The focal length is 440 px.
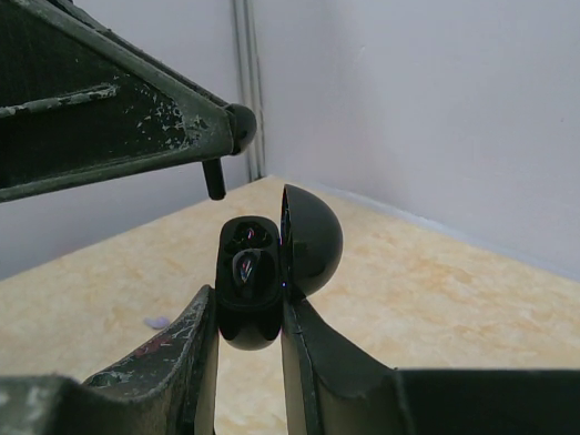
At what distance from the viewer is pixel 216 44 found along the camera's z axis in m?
0.813

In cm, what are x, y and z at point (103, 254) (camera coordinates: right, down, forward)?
(-28.7, 5.7, 65.1)

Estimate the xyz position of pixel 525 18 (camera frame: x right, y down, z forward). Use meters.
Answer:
(0.264, -0.224, 0.509)

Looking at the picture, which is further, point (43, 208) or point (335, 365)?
point (43, 208)

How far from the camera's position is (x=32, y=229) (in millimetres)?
673

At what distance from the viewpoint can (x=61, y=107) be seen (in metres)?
0.120

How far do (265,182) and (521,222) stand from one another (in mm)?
472

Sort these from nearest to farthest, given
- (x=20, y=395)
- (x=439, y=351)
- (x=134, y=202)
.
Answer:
(x=20, y=395), (x=439, y=351), (x=134, y=202)

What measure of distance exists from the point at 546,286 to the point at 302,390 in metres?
0.555

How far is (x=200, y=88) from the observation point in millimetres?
127

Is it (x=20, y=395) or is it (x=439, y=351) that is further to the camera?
(x=439, y=351)

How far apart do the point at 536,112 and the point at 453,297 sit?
241 mm

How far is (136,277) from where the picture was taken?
0.591 meters

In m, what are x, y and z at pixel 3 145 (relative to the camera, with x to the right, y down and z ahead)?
(-0.084, -0.021, 0.123)

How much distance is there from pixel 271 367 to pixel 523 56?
0.455 meters

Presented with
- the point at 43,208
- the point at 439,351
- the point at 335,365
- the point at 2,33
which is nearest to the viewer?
the point at 335,365

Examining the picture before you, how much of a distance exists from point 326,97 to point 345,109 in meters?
0.046

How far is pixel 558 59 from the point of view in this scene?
0.499 metres

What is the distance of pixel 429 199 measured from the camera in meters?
0.684

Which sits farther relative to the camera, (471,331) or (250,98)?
(250,98)

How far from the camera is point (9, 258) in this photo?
66.0 centimetres

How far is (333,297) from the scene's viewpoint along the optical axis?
0.537m

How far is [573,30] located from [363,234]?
35.2cm
